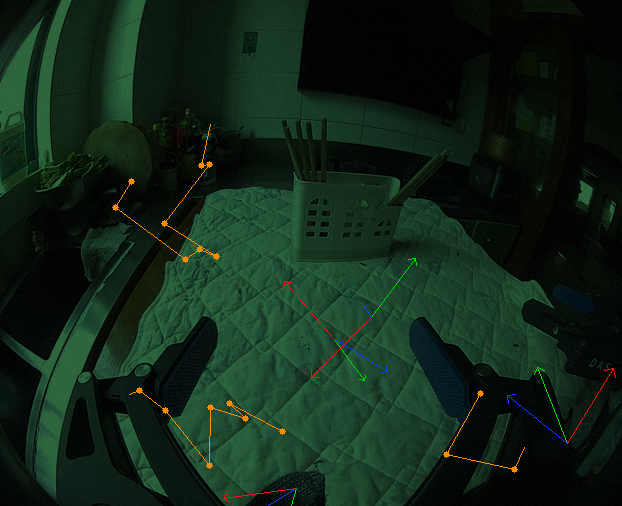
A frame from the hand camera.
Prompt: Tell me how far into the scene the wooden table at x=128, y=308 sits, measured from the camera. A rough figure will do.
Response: 29 cm.

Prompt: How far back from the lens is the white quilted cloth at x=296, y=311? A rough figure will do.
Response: 32 cm.

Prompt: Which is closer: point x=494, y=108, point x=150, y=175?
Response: Point x=150, y=175.

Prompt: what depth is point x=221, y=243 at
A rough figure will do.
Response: 44 cm.

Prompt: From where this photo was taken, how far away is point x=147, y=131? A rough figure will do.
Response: 53 cm.

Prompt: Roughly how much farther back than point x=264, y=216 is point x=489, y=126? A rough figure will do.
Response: 51 cm.

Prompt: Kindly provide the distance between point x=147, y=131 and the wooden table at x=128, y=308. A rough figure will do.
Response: 56 cm.

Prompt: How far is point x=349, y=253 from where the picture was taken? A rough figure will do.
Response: 42 cm.

